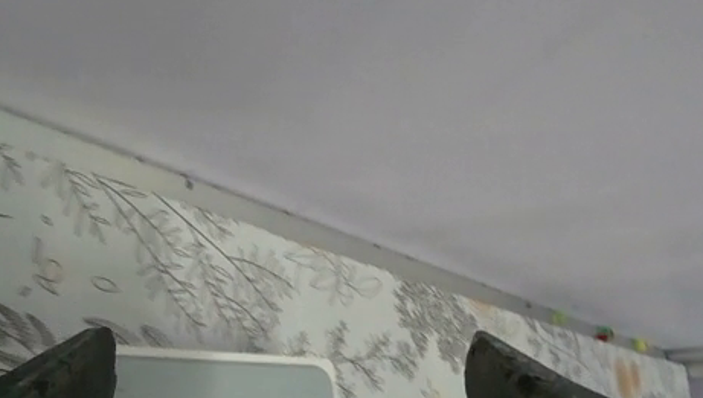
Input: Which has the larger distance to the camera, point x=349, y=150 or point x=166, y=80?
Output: Point x=349, y=150 is the farther one.
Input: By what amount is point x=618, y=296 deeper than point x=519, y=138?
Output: Something like 9.6 inches.
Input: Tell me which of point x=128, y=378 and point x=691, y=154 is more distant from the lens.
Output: Point x=691, y=154 lies farther out.
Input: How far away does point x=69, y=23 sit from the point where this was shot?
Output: Its depth is about 5.7 inches.
